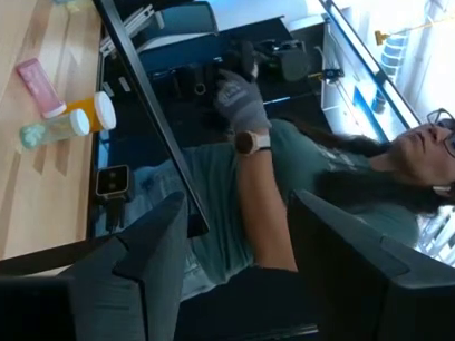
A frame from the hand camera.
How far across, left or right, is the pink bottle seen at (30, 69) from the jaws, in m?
0.200 m left.
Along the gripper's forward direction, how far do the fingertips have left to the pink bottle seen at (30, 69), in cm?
About 29.8 cm.
